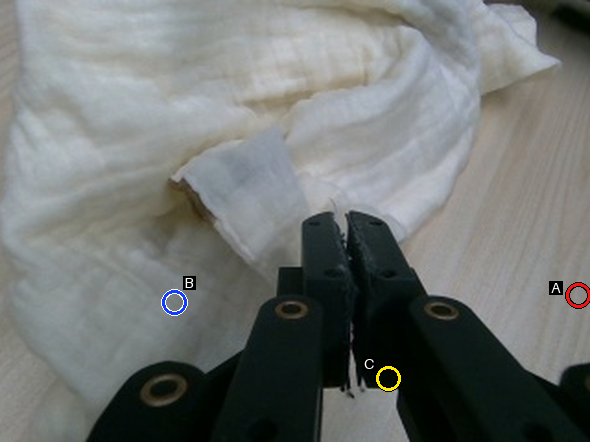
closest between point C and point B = point C
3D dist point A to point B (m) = 0.155
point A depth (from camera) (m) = 0.157
